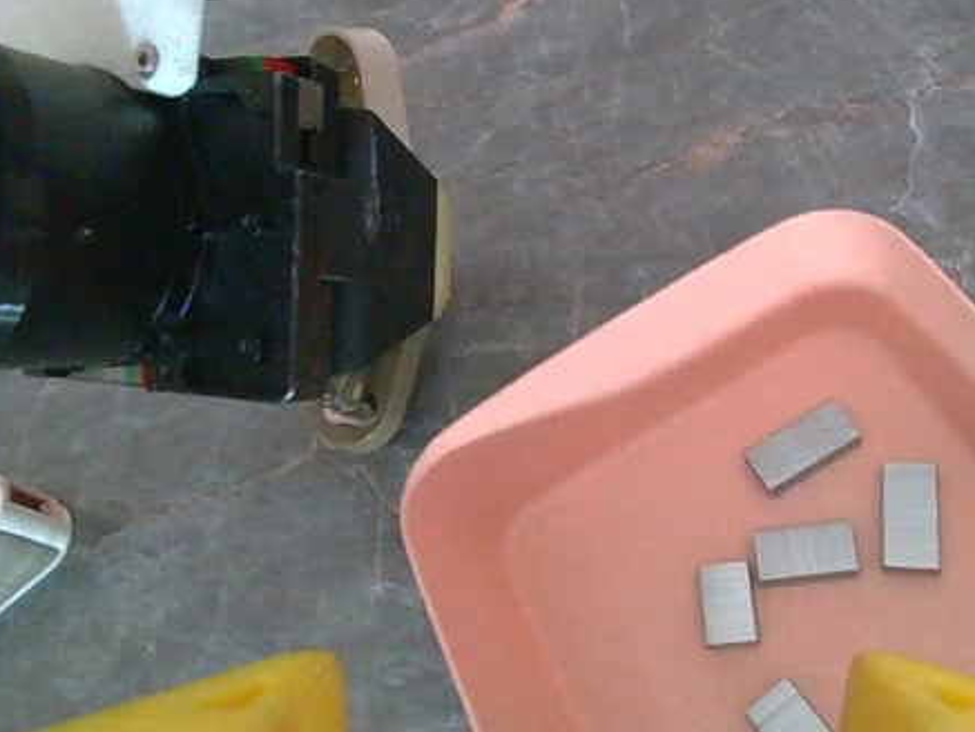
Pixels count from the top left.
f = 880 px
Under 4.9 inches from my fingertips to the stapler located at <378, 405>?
no
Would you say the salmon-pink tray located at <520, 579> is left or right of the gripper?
left
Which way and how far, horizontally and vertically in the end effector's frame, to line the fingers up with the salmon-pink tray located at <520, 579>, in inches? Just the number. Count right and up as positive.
-0.8, -3.0
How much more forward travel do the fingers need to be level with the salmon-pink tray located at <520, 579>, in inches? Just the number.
4.4
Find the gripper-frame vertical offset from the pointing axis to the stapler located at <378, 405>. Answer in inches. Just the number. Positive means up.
-1.9
